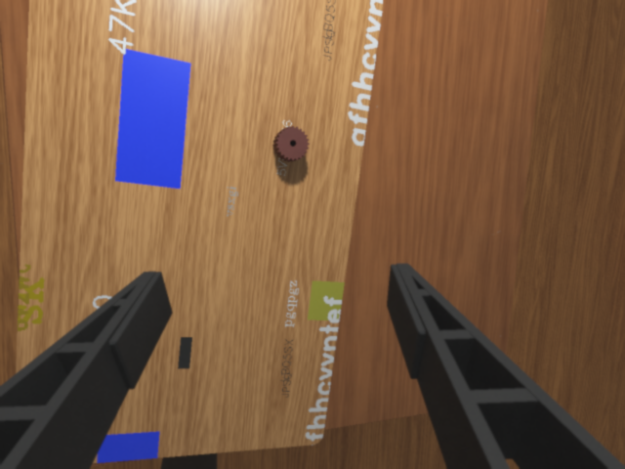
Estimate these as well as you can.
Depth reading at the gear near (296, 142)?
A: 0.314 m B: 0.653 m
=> A
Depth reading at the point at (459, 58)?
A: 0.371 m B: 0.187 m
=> A
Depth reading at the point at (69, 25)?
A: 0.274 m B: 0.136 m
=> A
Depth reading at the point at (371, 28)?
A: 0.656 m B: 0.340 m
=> B
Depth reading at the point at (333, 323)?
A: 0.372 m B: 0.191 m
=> A
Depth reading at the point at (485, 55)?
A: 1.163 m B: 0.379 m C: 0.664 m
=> B
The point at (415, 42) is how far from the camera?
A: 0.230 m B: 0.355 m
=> B
